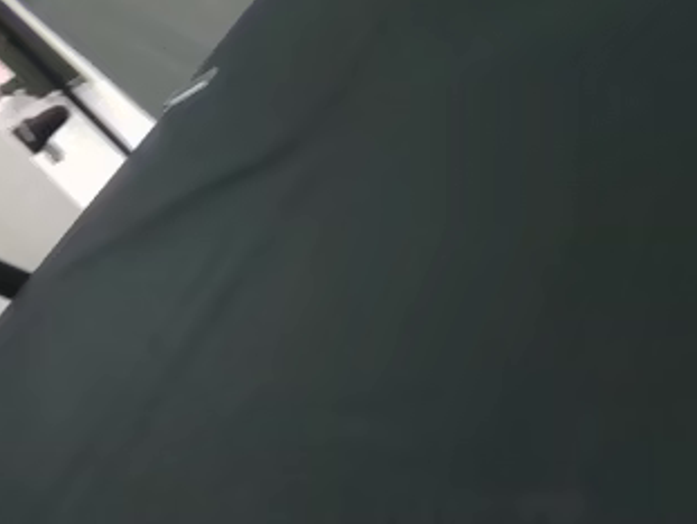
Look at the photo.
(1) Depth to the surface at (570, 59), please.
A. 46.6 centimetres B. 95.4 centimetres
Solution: A
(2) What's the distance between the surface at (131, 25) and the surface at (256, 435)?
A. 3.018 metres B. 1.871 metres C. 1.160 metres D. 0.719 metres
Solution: B
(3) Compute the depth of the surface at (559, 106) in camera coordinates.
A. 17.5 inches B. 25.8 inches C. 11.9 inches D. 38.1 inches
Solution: A
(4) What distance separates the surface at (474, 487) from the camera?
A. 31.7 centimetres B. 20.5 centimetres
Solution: A
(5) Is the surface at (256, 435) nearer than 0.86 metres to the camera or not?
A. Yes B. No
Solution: A
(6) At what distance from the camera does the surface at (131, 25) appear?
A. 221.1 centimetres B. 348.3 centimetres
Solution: A
